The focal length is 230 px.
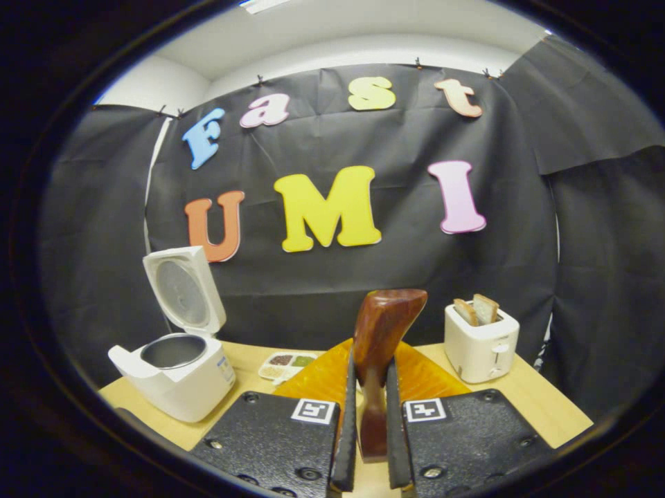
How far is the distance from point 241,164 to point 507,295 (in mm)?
1223

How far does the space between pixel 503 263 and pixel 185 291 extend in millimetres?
1028

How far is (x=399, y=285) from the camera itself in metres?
0.731

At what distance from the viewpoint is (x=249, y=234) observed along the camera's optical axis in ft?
2.607

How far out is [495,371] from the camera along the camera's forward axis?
30.1 centimetres

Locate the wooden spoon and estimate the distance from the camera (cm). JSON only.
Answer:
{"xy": [377, 346], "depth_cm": 9.6}

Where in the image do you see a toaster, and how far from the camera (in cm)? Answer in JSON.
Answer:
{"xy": [479, 344], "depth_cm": 31.8}

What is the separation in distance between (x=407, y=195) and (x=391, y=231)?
159 millimetres

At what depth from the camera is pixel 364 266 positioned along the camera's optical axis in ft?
2.459

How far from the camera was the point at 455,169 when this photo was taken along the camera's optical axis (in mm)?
681

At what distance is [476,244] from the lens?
0.677 m

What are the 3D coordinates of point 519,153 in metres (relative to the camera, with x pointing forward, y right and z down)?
(0.609, 0.787, -0.495)

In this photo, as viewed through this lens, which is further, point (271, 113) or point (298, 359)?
point (271, 113)

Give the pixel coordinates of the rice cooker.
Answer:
(176, 373)

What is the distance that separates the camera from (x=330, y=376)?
9.3 centimetres

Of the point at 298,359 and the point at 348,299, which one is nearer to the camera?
the point at 298,359

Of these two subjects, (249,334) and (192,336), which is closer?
(192,336)

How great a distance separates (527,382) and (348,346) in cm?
49.4

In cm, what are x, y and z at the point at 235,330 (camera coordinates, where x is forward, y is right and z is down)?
(82.6, -43.1, 38.5)

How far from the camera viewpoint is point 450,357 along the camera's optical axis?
17.81 inches
